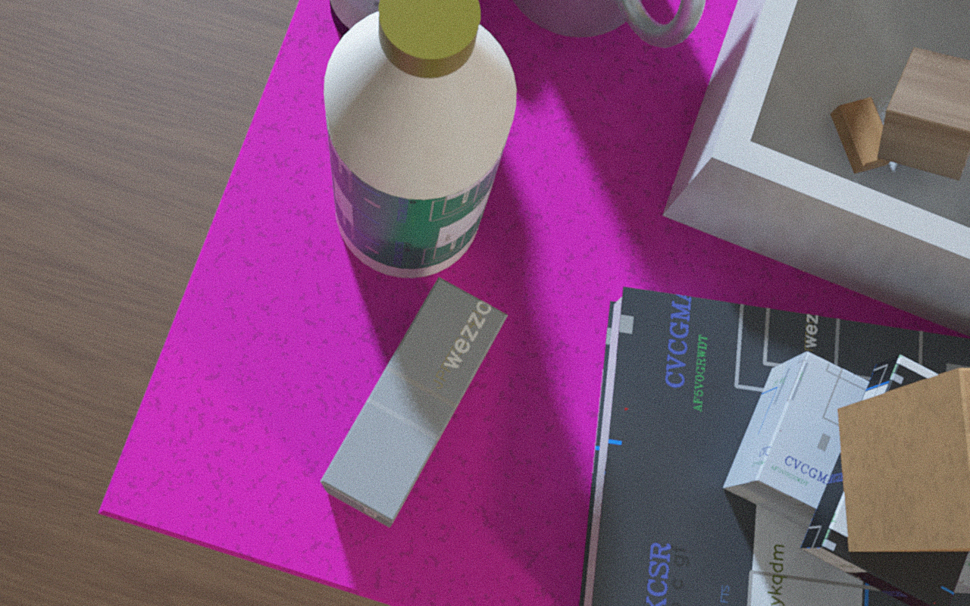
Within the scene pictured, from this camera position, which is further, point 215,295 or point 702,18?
point 702,18

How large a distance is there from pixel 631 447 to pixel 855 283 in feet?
0.450

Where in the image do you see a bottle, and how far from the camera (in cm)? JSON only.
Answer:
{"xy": [416, 132], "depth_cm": 34.9}

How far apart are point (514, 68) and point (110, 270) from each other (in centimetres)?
73.2

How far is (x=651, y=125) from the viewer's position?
516 mm

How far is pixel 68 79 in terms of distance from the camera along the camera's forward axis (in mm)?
1166

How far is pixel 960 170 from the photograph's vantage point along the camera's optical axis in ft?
1.595

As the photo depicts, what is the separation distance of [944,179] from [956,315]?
0.073m

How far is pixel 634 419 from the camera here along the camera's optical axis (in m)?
0.454

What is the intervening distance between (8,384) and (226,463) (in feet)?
2.383

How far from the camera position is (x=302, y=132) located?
1.630 ft

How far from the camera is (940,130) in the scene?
0.470m

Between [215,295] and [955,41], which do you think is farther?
[955,41]

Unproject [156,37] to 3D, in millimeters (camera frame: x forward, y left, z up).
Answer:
(1188, 359, 290)

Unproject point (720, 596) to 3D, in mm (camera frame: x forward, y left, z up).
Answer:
(440, -95, -119)

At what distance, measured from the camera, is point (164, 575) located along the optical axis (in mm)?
1059

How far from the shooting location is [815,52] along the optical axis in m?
0.530

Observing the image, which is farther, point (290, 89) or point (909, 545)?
point (290, 89)
